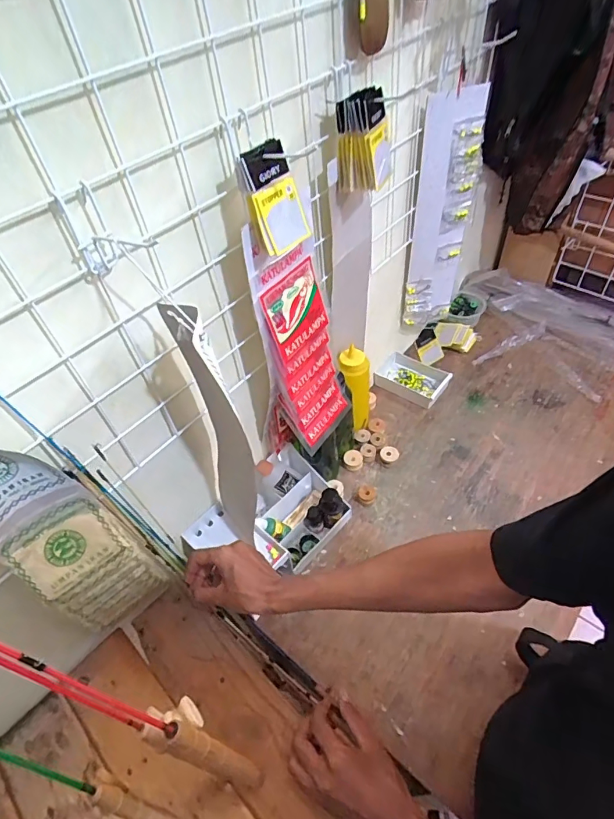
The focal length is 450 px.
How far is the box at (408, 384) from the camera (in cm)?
95.5
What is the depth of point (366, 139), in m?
0.501
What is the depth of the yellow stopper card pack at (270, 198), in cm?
45.1
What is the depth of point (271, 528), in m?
0.711
